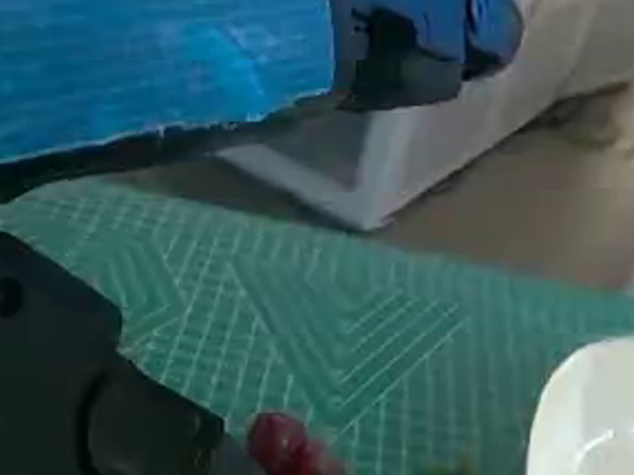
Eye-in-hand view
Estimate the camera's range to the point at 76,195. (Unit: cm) It's roughly 44.1 cm from the lens.
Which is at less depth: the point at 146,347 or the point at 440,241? The point at 146,347 is closer.
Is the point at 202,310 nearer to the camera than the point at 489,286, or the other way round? It looks like the point at 202,310 is nearer.
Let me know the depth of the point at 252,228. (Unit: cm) The depth is 44.8 cm.
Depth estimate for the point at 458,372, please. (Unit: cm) Roughly 38.0 cm from the viewpoint.
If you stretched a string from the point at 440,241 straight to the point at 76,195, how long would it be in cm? 137.5 cm
